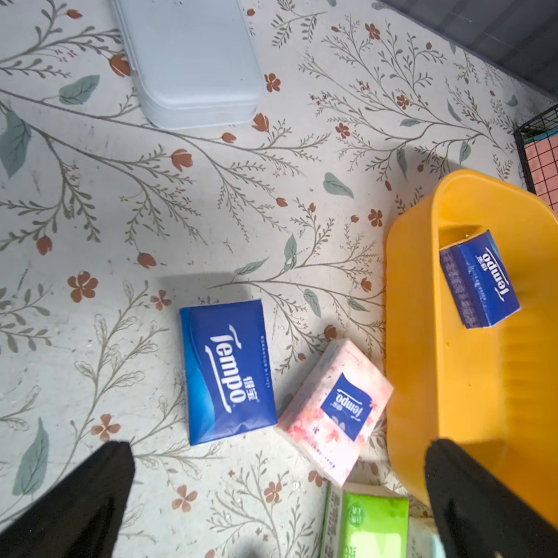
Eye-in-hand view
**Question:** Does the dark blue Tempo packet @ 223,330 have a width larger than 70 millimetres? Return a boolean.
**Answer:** false

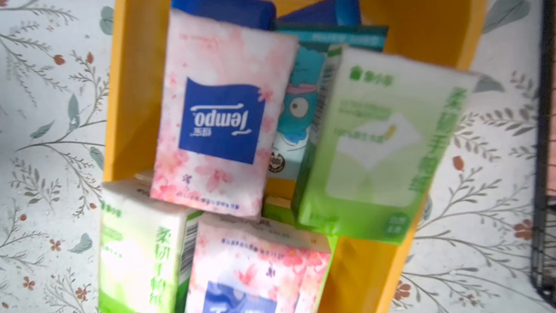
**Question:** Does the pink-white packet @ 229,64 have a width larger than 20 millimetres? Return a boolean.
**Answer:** true

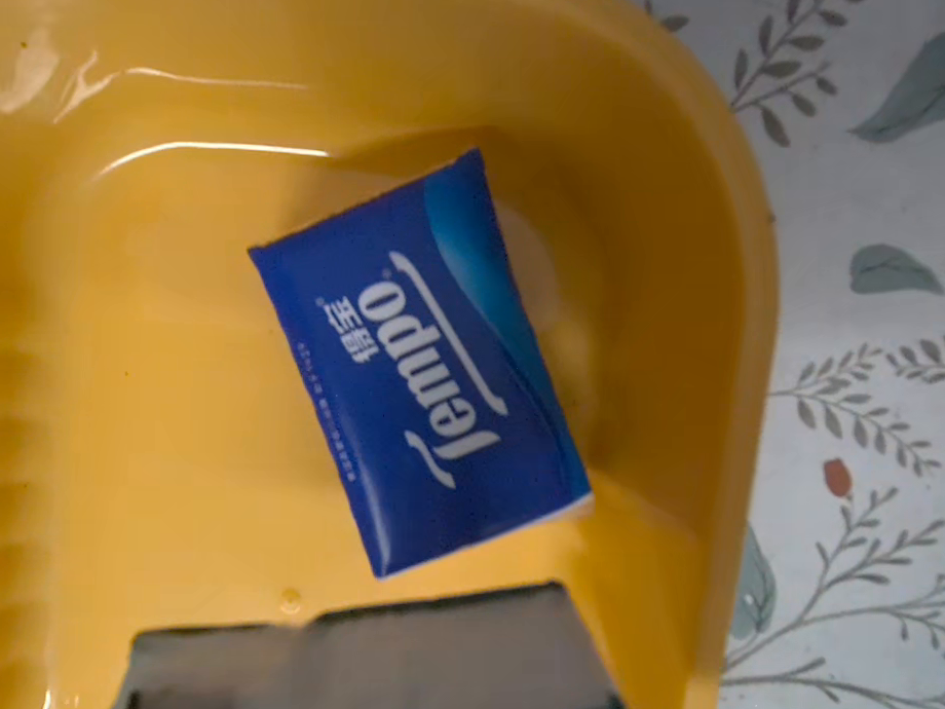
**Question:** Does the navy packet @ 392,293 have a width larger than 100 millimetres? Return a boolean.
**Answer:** false

